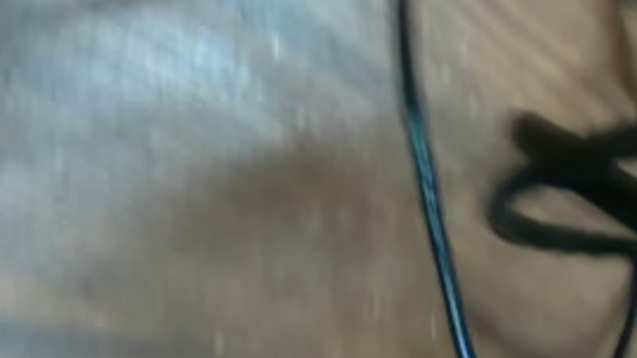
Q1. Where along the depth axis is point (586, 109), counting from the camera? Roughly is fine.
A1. Approximately 251 mm.

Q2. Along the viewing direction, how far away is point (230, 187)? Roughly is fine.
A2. Looks like 205 mm.

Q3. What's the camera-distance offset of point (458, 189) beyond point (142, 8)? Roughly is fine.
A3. Something like 44 mm.

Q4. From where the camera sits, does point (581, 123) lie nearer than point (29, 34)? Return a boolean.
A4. false

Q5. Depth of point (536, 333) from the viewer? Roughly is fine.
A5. Close to 254 mm.

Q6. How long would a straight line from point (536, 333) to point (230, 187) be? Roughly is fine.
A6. roughly 120 mm

